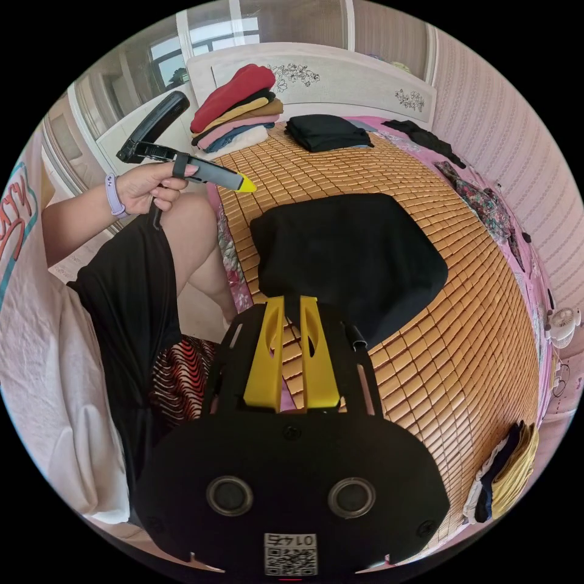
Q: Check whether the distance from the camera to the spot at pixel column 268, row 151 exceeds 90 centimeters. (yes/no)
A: no
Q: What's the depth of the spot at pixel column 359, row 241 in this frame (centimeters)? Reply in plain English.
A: Measured from the camera, the spot at pixel column 359, row 241 is 29.0 centimeters away.
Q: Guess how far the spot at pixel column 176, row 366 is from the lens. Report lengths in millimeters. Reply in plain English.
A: The spot at pixel column 176, row 366 is at a depth of 306 millimeters.
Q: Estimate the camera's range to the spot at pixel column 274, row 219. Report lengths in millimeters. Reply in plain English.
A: The spot at pixel column 274, row 219 appears at a camera distance of 298 millimeters.
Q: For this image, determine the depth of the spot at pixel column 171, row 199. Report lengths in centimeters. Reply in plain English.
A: From the viewpoint of this photo, the spot at pixel column 171, row 199 is 20.8 centimeters away.
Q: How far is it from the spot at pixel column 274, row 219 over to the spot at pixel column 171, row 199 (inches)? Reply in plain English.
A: The spot at pixel column 171, row 199 lies at a distance from the spot at pixel column 274, row 219 of about 7.4 inches.
